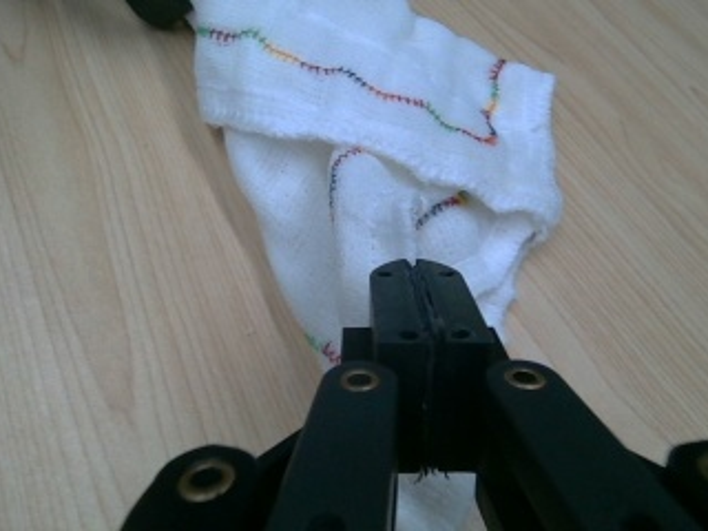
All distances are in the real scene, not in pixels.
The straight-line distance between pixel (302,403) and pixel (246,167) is 2.9 inches.
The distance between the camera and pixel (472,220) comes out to 6.3 inches.
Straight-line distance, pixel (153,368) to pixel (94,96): 4.3 inches.
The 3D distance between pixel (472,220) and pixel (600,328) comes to 2.3 inches.
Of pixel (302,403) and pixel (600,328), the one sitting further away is pixel (600,328).
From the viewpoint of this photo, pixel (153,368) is 5.3 inches away.
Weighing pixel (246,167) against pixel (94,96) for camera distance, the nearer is pixel (246,167).
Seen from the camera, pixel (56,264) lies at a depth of 5.8 inches.
